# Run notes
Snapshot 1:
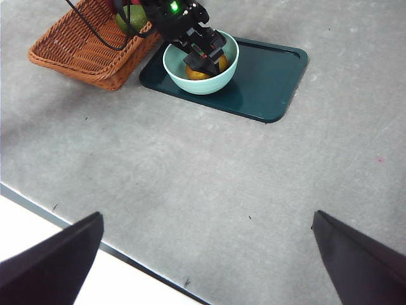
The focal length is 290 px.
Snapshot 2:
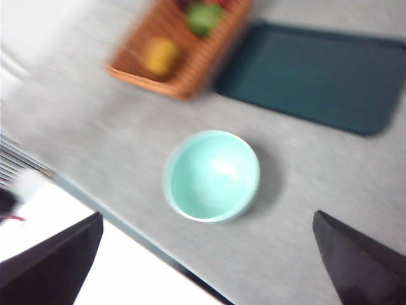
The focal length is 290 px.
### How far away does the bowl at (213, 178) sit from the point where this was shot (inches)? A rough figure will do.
16

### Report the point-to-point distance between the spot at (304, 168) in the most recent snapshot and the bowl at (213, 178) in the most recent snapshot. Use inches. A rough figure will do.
5

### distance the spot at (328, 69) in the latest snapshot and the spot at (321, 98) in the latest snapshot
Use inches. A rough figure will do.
2

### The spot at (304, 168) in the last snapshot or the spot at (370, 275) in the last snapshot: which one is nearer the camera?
spot at (370, 275) in the last snapshot

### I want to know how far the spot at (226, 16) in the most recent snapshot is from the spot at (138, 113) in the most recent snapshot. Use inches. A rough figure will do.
9

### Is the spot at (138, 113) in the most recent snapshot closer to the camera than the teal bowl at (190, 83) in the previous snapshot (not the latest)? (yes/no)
no

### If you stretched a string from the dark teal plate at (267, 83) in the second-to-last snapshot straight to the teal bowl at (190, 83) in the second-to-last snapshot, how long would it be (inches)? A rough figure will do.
5

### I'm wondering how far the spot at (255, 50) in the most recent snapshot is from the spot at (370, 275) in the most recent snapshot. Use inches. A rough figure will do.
18

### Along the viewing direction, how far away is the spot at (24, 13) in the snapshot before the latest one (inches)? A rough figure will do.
27

